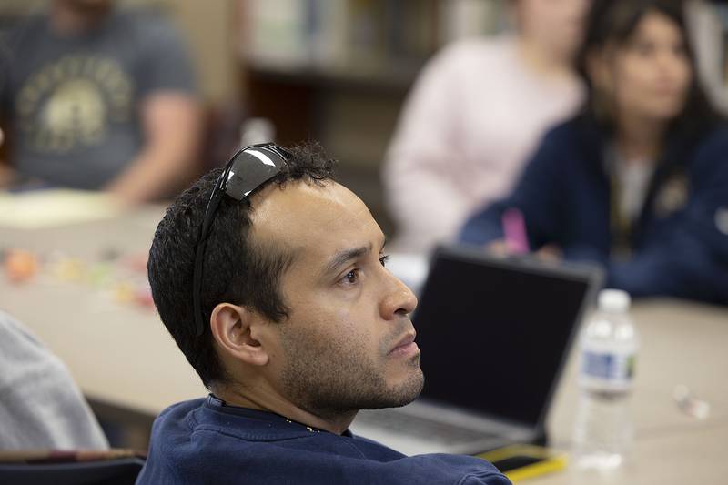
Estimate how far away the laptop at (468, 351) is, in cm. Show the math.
Opposite edges: (512, 257), (439, 452)
True size ≈ 28.7 cm
Apparent size = √((512 - 439)² + (452 - 257)²) = 208 px
Focal length ≈ 2390 px
Distance = focal length · true size / apparent size = 2390 · 28.7 / 208 = 329.8 cm
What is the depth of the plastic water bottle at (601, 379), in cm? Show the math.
Opposite edges: (613, 289), (599, 470)
True size ≈ 24.6 cm
Apparent size = √((613 - 599)² + (470 - 289)²) = 182 px
Distance = focal length · true size / apparent size = 2390 · 24.6 / 182 = 323.0 cm
